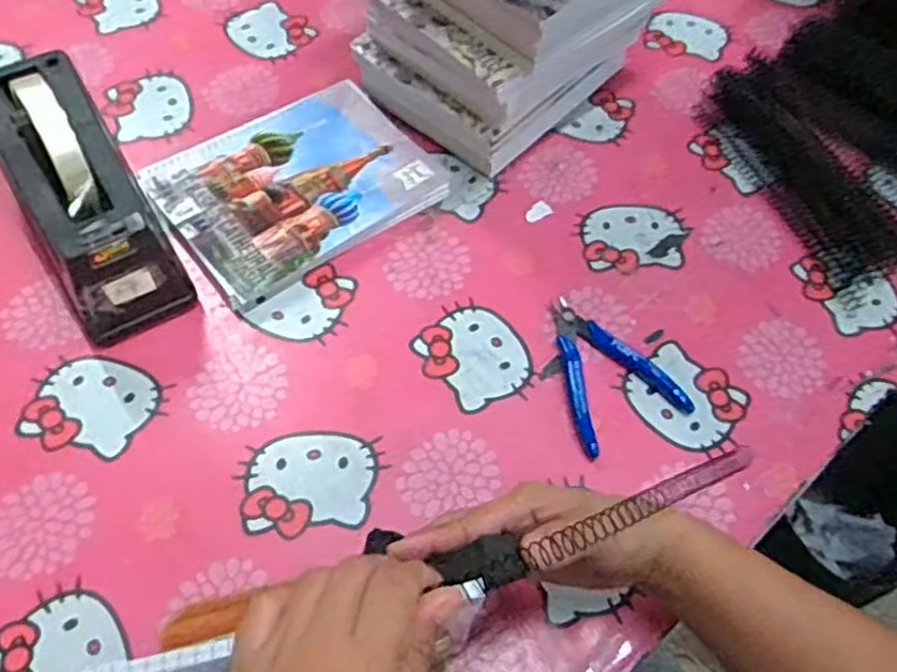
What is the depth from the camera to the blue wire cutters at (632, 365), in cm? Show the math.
Opposite edges: (552, 305), (693, 411)
Physical size across the view: about 12.8 cm
Size in pixels = sqrt((693 - 552)^2 + (411 - 305)^2) = 176 px
Focal length: about 760 px
Distance from the camera = focal length * physical size / size in pixels = 760 * 12.8 / 176 = 55.3 cm
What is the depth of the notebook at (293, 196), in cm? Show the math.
Opposite edges: (184, 246), (395, 125)
Physical size across the view: about 19.7 cm
Size in pixels = sqrt((395 - 184)^2 + (246 - 125)^2) = 243 px
Distance from the camera = focal length * physical size / size in pixels = 760 * 19.7 / 243 = 61.6 cm
